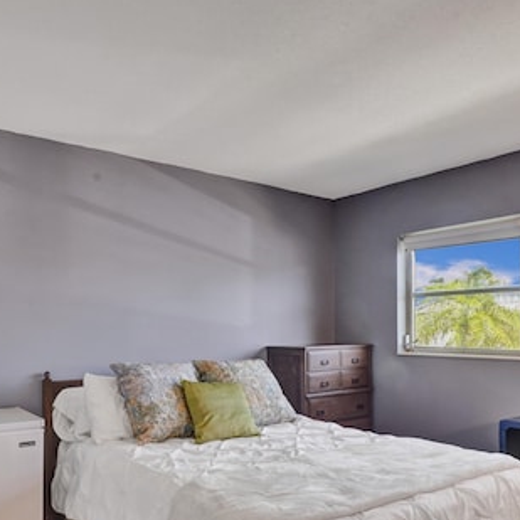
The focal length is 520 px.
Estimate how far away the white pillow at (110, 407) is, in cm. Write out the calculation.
Edges: (100, 374), (112, 441)
Real span ~ 37.4 cm
Span in pixels = sqrt((112 - 100)**2 + (441 - 374)**2) = 68 px
Depth = focal length * real span / span in pixels = 520 * 37.4 / 68 = 286.0 cm
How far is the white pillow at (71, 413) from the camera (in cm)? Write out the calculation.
Edges: (72, 387), (72, 442)
Real span ~ 31.9 cm
Span in pixels = 442 - 387 = 55 px
Depth = focal length * real span / span in pixels = 520 * 31.9 / 55 = 301.6 cm
